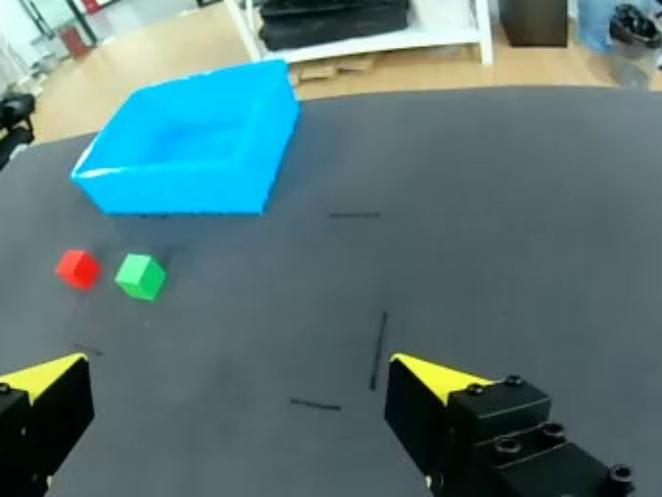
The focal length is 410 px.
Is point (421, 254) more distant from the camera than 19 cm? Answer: Yes
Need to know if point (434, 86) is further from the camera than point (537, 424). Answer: Yes
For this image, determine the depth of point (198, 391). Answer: 28.5 cm
